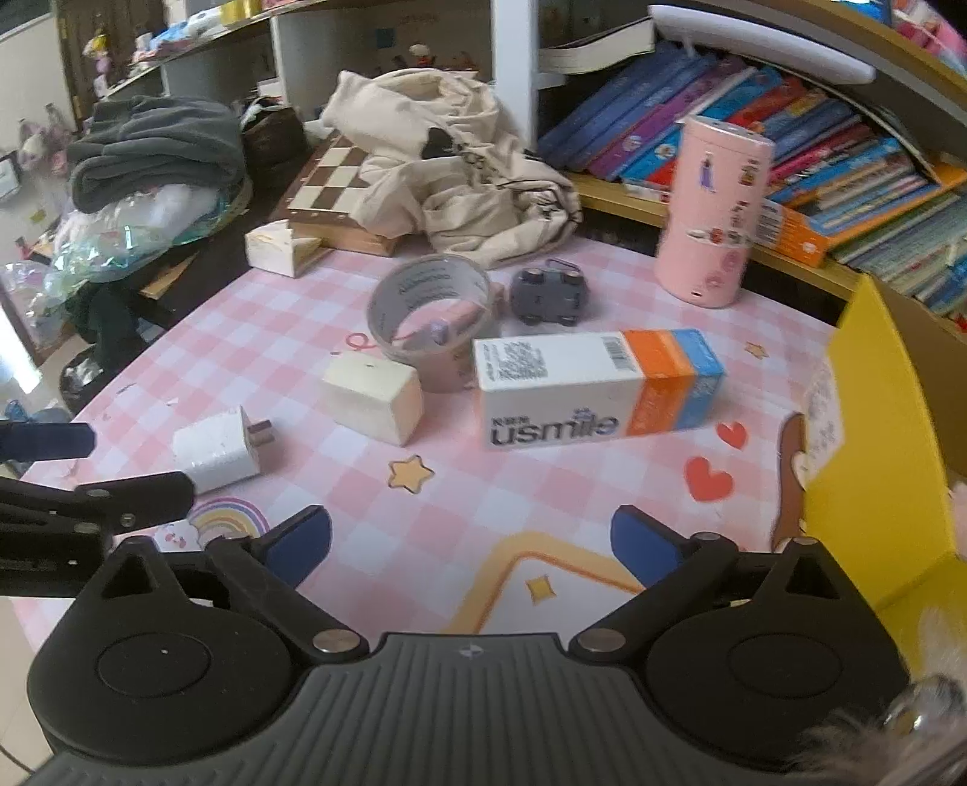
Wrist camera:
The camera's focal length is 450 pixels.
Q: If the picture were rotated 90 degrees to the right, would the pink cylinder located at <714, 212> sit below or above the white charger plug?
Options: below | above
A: below
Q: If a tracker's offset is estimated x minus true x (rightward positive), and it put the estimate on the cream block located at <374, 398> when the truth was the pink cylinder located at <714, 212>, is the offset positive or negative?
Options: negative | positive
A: negative
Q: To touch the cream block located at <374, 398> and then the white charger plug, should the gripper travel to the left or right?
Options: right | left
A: left
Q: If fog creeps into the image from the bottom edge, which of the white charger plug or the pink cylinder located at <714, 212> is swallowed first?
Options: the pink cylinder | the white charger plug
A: the white charger plug
